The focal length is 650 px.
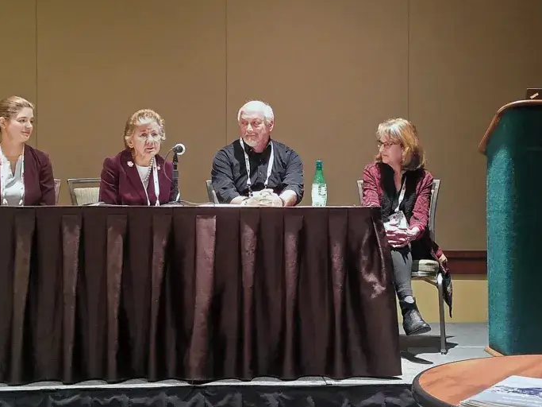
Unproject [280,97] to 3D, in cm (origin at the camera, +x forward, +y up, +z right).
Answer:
(481, 78, 7)

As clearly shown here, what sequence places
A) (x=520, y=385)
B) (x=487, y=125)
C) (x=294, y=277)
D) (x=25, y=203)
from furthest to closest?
(x=487, y=125)
(x=25, y=203)
(x=294, y=277)
(x=520, y=385)

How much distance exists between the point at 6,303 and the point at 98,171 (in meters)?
2.35

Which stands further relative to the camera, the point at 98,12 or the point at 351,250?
the point at 98,12

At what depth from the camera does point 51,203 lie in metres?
3.17

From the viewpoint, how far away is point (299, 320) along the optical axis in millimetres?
2562

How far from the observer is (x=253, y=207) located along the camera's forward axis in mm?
2585

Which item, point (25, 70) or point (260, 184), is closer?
point (260, 184)

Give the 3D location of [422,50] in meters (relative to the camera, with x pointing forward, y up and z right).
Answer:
(4.78, 1.12, 1.11)

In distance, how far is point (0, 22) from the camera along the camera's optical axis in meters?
4.75

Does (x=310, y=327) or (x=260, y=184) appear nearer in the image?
(x=310, y=327)

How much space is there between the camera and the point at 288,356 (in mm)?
2510

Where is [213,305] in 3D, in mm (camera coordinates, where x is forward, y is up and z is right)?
(2552, -397, -222)

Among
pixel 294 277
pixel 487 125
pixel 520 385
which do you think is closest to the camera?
pixel 520 385

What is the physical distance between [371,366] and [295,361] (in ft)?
0.97

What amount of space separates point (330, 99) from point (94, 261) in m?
2.71

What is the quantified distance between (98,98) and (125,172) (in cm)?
184

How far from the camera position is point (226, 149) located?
3441mm

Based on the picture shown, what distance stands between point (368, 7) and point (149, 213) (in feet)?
9.54

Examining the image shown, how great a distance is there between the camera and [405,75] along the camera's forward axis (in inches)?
189

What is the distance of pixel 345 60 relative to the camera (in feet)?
15.7

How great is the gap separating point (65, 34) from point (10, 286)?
9.04ft

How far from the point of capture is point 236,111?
15.8ft
